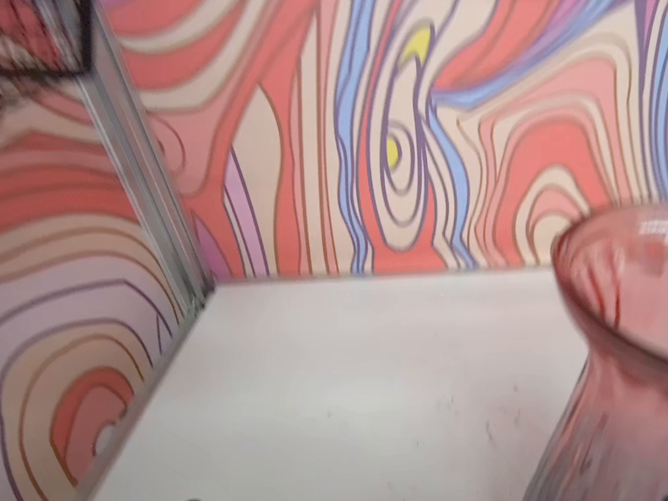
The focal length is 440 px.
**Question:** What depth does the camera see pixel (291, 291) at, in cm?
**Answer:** 55 cm.

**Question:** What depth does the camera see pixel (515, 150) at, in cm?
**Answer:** 47 cm.

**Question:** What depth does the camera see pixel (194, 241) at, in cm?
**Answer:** 60 cm.

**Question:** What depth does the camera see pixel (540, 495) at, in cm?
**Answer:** 22 cm.

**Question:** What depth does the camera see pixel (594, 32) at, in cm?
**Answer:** 40 cm.

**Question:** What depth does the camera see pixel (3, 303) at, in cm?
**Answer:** 40 cm.

